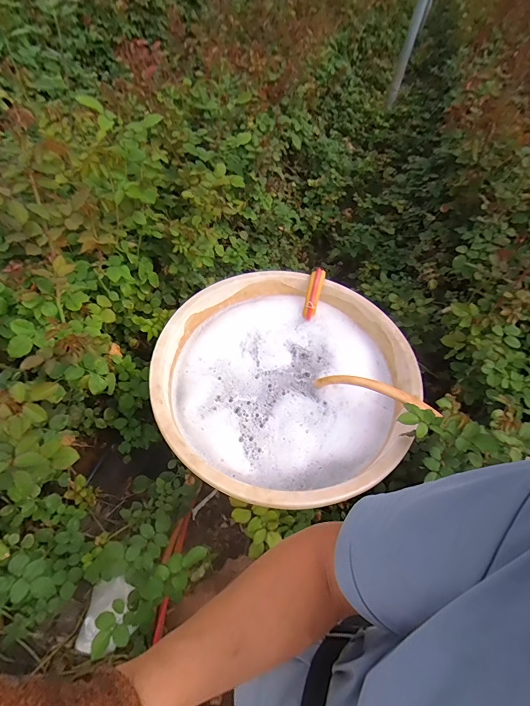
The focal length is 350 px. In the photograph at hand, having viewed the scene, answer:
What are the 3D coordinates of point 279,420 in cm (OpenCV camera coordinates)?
(4.0, 19.4, 100.3)

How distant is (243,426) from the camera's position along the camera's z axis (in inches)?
38.61

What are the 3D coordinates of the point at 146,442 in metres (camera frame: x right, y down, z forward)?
(-0.397, 0.300, 1.178)

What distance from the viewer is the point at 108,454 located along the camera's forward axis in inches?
45.07

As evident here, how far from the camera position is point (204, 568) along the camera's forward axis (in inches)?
44.88

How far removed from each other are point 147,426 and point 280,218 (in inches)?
52.27

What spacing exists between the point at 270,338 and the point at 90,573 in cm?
80.3

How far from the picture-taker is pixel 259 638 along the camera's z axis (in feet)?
0.916

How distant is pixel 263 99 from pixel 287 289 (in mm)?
1086

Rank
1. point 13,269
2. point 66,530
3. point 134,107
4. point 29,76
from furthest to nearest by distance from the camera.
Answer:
point 134,107 > point 29,76 > point 66,530 > point 13,269

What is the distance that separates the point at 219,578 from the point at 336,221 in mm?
1999

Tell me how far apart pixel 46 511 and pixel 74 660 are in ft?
1.316

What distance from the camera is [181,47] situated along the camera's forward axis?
1.876m

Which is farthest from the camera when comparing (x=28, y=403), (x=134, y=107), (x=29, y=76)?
(x=134, y=107)

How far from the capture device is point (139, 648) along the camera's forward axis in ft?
3.228

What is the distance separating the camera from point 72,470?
103.7cm

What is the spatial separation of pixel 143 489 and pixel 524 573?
3.925ft

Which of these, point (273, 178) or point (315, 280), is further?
point (273, 178)

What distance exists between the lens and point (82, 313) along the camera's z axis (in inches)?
36.36

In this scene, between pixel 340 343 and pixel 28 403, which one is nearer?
pixel 28 403

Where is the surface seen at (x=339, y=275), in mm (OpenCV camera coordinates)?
(450, -471, 2137)

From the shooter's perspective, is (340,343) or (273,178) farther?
(273,178)

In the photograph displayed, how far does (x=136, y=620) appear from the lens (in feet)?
2.363
